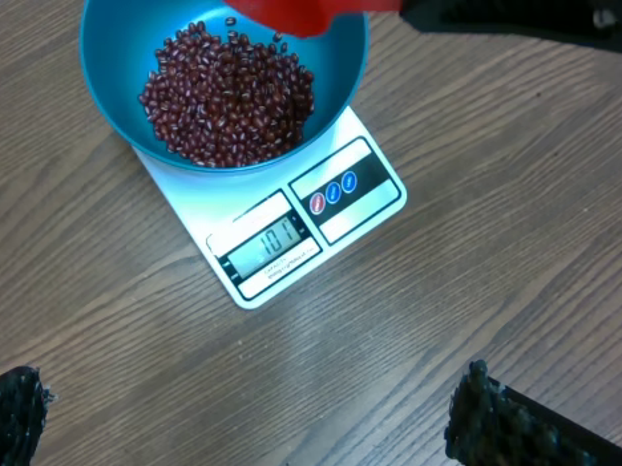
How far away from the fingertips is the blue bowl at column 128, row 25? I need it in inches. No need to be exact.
Estimated at 11 inches.
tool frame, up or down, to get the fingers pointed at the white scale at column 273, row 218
It's down.
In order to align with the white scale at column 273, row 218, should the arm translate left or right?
Right, no doubt.
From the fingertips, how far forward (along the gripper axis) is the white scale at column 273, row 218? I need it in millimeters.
Around 219 millimeters forward.
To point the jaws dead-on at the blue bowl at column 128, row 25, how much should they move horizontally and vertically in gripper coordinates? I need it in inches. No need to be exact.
Move the gripper 3 inches left and 3 inches up.
